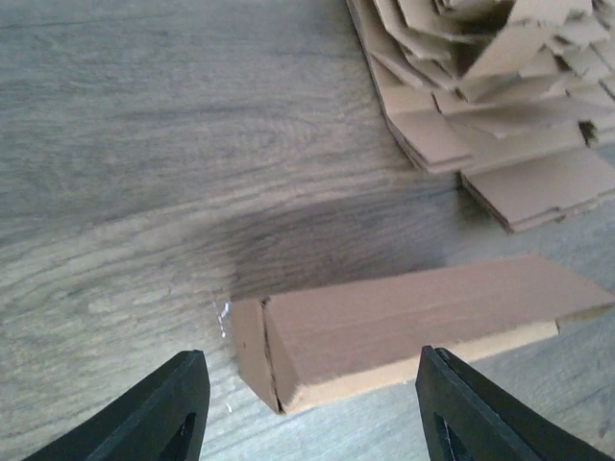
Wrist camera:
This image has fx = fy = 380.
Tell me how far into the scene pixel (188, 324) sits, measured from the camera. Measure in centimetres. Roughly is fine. The camera is 24 centimetres from pixel (188, 324).
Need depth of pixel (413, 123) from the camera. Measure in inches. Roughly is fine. Estimated at 12 inches.
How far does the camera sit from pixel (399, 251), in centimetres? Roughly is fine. That's 31 centimetres.
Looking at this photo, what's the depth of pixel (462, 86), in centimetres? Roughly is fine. About 33 centimetres.
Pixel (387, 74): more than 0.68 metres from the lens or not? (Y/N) N.
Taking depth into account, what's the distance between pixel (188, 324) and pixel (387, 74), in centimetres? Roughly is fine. Just about 26 centimetres.
